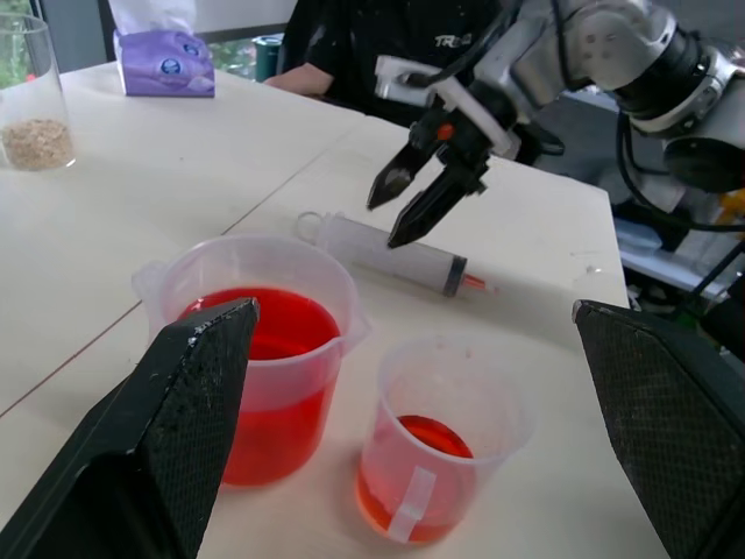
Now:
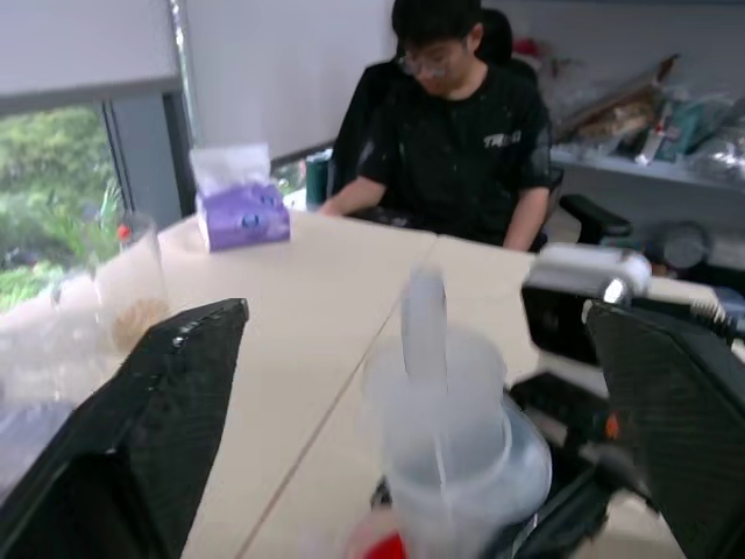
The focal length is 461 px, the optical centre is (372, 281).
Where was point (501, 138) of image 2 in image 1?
[452, 38]
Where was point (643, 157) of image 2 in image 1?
[594, 88]
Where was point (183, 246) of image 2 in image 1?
[96, 85]
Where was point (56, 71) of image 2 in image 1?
out of view
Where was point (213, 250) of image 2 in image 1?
[130, 94]
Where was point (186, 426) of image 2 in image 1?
on the gripper
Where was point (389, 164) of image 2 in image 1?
[338, 52]
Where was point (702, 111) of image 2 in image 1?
hidden
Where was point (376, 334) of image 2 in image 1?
[280, 182]
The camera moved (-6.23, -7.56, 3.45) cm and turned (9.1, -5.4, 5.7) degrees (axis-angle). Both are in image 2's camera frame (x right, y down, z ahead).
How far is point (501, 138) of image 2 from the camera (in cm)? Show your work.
In image 1: (452, 38)
Lens distortion: small
With the camera's turn undone = (452, 38) rotated by (-9.1, 5.4, -5.7) degrees = (471, 113)
Parallax in x = 471 - 501 = -30 px
Pixels from centre = 471 - 372 = 99 px
Depth = (focal length · move right - pixels from centre · move ahead) / parallax = (461 · (-6.23) - 99 · 3.45) / (-30) = (-2872.03 - 341.55) / (-30) = -3213.58 / (-30) = 107.1 cm
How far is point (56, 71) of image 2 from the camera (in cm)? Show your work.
In image 1: out of view, so can't triangulate
Depth by eye ≈ 70.5 cm
